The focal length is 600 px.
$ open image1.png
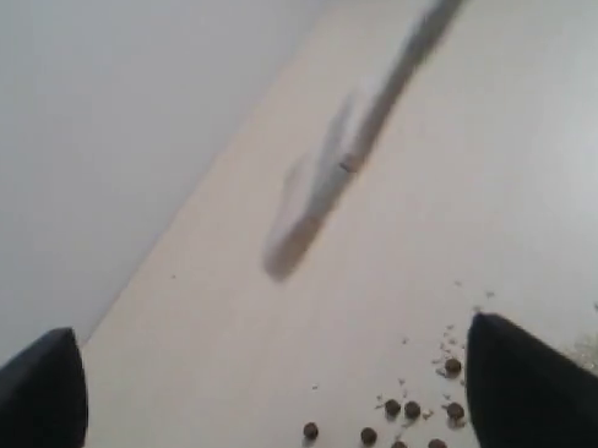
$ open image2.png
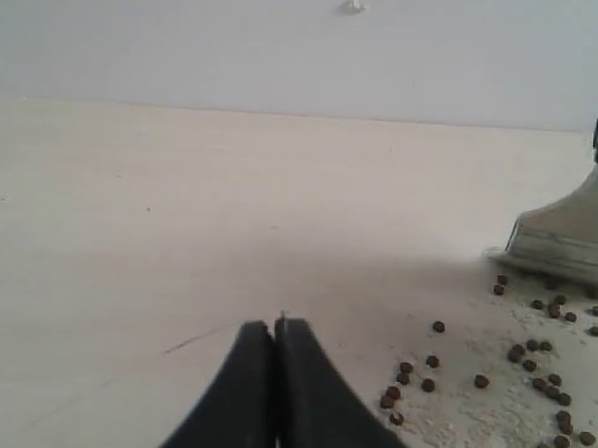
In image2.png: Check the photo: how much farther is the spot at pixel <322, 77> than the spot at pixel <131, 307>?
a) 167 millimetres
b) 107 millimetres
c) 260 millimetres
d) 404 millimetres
c)
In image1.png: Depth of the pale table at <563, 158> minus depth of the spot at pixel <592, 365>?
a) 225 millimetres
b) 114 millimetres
b)
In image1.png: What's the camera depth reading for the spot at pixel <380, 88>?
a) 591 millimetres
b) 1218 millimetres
a)
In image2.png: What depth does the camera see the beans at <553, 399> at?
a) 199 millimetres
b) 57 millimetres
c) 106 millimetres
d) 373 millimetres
d)
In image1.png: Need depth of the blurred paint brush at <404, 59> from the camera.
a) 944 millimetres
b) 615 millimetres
b)
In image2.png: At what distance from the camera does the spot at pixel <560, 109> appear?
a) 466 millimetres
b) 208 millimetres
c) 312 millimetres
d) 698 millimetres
d)
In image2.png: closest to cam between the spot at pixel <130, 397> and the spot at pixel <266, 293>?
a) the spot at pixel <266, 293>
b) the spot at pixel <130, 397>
b)
